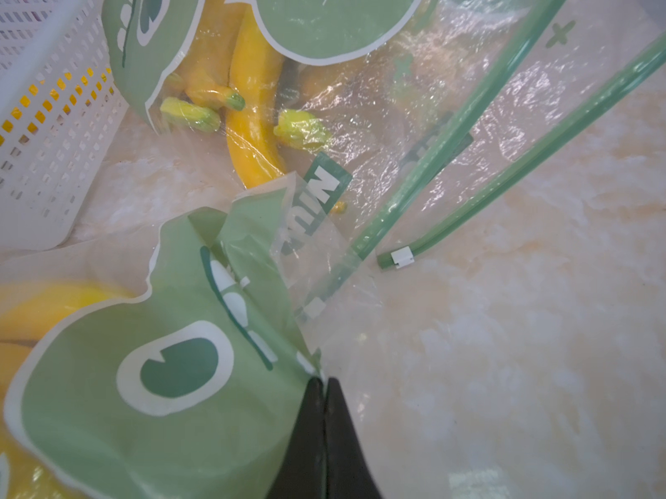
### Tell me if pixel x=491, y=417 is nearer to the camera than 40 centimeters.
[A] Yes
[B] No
[A] Yes

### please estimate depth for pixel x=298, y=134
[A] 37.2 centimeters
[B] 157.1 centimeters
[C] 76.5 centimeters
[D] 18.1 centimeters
[D] 18.1 centimeters

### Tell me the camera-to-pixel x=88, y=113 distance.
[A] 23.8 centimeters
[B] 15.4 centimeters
[A] 23.8 centimeters

